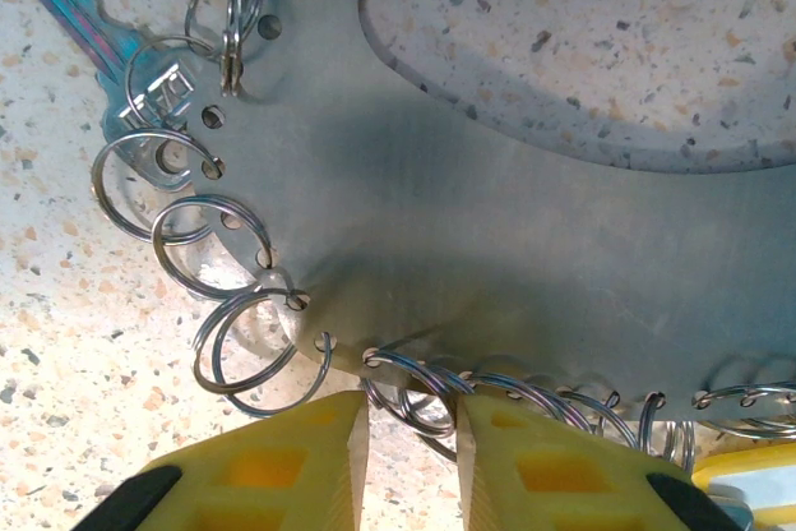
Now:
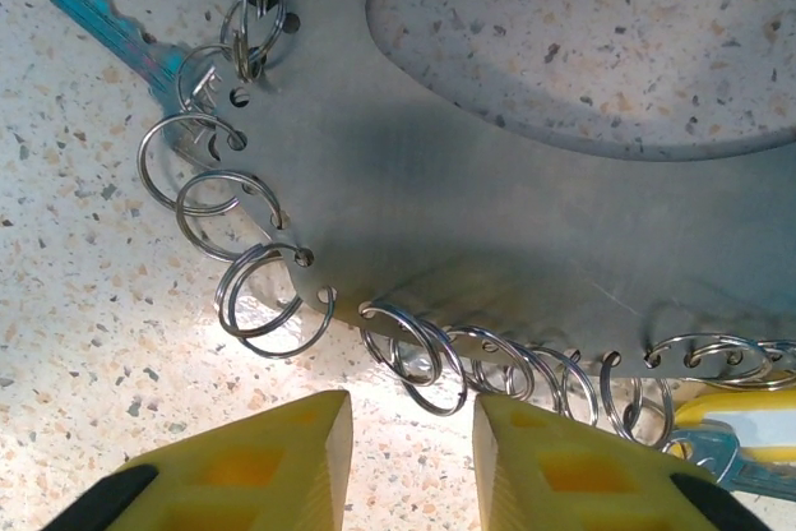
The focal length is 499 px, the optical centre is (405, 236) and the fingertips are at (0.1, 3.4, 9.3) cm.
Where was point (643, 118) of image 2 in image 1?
[635, 131]
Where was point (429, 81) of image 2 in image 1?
[394, 54]
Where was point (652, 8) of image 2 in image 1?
[662, 5]
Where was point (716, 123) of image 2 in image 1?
[715, 148]
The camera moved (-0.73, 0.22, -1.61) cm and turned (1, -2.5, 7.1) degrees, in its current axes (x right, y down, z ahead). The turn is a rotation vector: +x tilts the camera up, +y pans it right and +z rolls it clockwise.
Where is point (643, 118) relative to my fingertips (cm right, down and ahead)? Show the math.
Same point in image 1: (635, 131)
Lens distortion: small
Corrected for the turn = (635, 131) rotated by (-1, 2.5, -7.1) degrees = (646, 109)
Shift in y = 109 - 118 = -9 px, too small to triangulate
Estimated depth ~ 10.9 cm
Right of the camera = (x - centre x) * depth / focal length = (643 - 405) * 10.9 / 499 = 5.2 cm
Down from the camera = (y - centre y) * depth / focal length = (118 - 236) * 10.9 / 499 = -2.6 cm
Offset = (right, down, depth) - fingertips = (5.2, -2.6, 10.9) - (0.1, 3.4, 9.3) = (5.1, -6.0, 1.6) cm
Between the fingers? no
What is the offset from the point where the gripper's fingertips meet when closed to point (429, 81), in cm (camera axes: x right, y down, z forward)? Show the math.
Same point in image 1: (394, 54)
Lens distortion: small
Corrected for the turn = (394, 54) rotated by (-1, 2.5, -7.1) degrees = (394, 65)
Shift in x = 394 - 429 = -35 px
Pixels from centre = 394 - 405 = -11 px
Depth = (focal length * move right - pixels from centre * move ahead) / shift = (499 * (-0.73) - (-11) * (-1.61)) / (-35) = (-364.27 - 17.71) / (-35) = -381.98 / (-35) = 10.9 cm
Right of the camera = (x - centre x) * depth / focal length = (429 - 405) * 10.9 / 499 = 0.5 cm
Down from the camera = (y - centre y) * depth / focal length = (81 - 236) * 10.9 / 499 = -3.4 cm
Offset = (right, down, depth) - fingertips = (0.5, -3.4, 10.9) - (0.1, 3.4, 9.3) = (0.4, -6.8, 1.6) cm
Between the fingers? no
